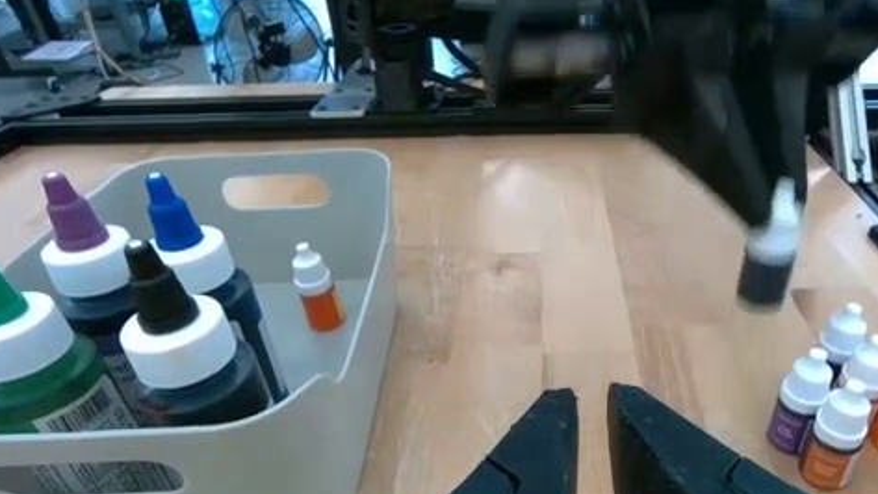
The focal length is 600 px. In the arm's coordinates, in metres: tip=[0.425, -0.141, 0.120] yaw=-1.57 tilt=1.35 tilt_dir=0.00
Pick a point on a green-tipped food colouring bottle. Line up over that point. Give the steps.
Green-tipped food colouring bottle: pixel (32, 366)
Spot straight below the gripper: below the image
Gap right in the image ≈ -0.158 m
Gap up in the image ≈ 0.054 m
Image right, in the arm's axes = (cos(yaw), sin(yaw)) = (cos(-1.57), sin(-1.57)) = (0.001, -1.000)
Image up, in the arm's axes = (-sin(yaw), cos(yaw)) = (1.000, 0.001)
Move = gap right * image right + gap up * image up = -0.158 * (0.001, -1.000) + 0.054 * (1.000, 0.001) = (0.054, 0.158) m
Goal = tip + move = (0.425, -0.141) + (0.054, 0.158) = (0.479, 0.017) m
Distance to move = sqrt(0.054^2 + 0.158^2) = 0.167 m
Lined up before the move (within 0.02 m)? 0.167 >= 0.02, so no
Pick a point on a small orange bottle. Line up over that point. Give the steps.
Small orange bottle: pixel (312, 273)
Spot straight below the gripper: below the image
Gap right in the image ≈ -0.120 m
Gap up in the image ≈ 0.177 m
Image right, in the arm's axes = (cos(yaw), sin(yaw)) = (cos(-1.57), sin(-1.57)) = (0.001, -1.000)
Image up, in the arm's axes = (-sin(yaw), cos(yaw)) = (1.000, 0.001)
Move = gap right * image right + gap up * image up = -0.120 * (0.001, -1.000) + 0.177 * (1.000, 0.001) = (0.177, 0.120) m
Goal = tip + move = (0.425, -0.141) + (0.177, 0.120) = (0.602, -0.021) m
Distance to move = sqrt(0.177^2 + 0.120^2) = 0.214 m
Lined up before the move (within 0.02 m)? 0.214 >= 0.02, so no
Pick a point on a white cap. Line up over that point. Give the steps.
White cap: pixel (177, 357)
Spot straight below the gripper: below the image
Gap right in the image ≈ -0.109 m
Gap up in the image ≈ 0.048 m
Image right, in the arm's axes = (cos(yaw), sin(yaw)) = (cos(-1.57), sin(-1.57)) = (0.001, -1.000)
Image up, in the arm's axes = (-sin(yaw), cos(yaw)) = (1.000, 0.001)
Move = gap right * image right + gap up * image up = -0.109 * (0.001, -1.000) + 0.048 * (1.000, 0.001) = (0.048, 0.109) m
Goal = tip + move = (0.425, -0.141) + (0.048, 0.109) = (0.473, -0.032) m
Distance to move = sqrt(0.048^2 + 0.109^2) = 0.119 m
Lined up before the move (within 0.02 m)? 0.119 >= 0.02, so no
